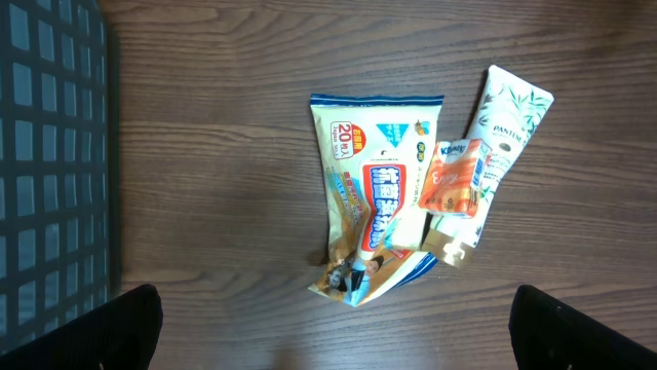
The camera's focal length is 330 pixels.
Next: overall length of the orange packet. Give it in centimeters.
8.1 cm

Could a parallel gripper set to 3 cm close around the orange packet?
no

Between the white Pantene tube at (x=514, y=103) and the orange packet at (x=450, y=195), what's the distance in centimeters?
12.0 cm

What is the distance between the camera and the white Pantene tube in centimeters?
34.2 cm

